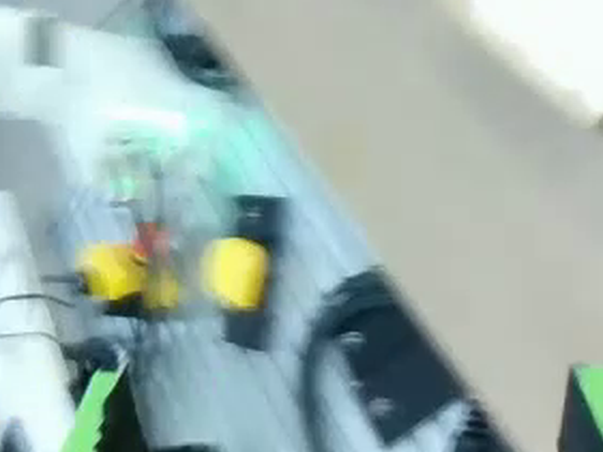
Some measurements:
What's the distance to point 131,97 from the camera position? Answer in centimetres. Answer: The depth is 81.3 cm.
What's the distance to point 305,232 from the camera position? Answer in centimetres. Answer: The depth is 70.8 cm.
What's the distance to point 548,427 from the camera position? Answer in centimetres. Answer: The depth is 35.5 cm.
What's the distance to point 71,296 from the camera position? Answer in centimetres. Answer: The depth is 93.8 cm.
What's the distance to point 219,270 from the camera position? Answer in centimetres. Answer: The depth is 74.6 cm.
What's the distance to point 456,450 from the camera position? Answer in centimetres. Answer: The depth is 53.1 cm.
